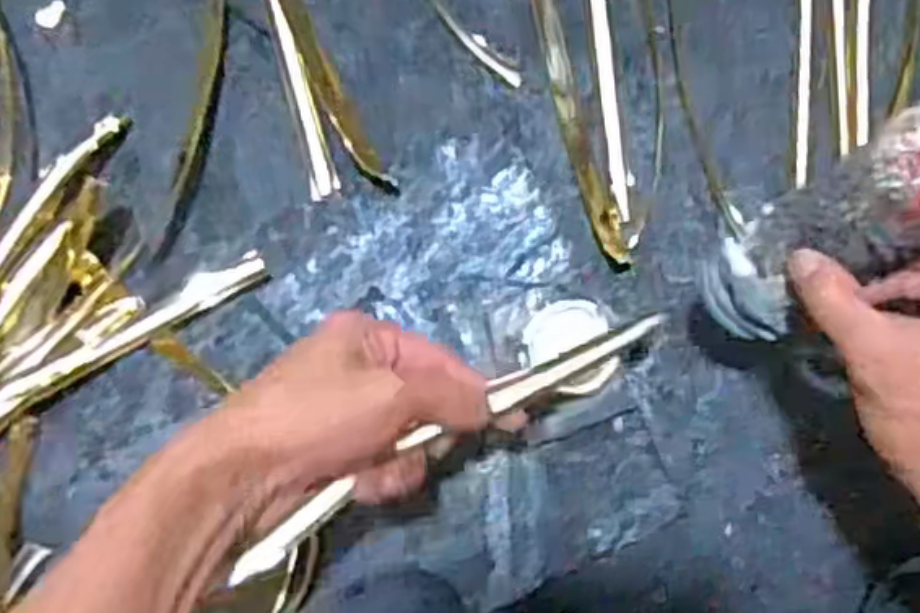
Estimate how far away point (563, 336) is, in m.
0.529
